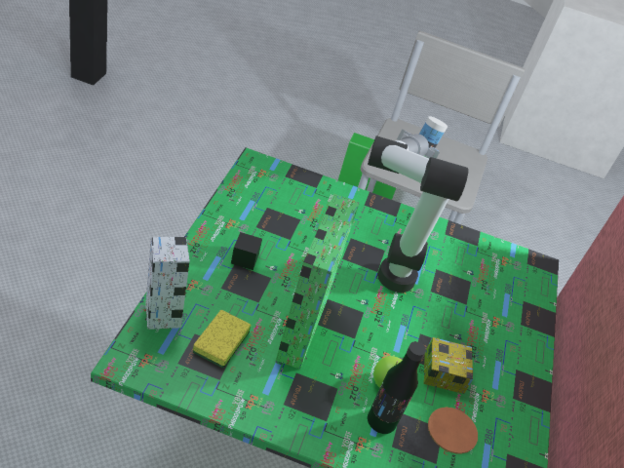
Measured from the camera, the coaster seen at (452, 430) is 143 centimetres away.
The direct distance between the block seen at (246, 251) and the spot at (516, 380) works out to 65 centimetres.
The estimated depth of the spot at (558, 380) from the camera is 172 centimetres.
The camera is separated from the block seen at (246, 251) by 160 centimetres.
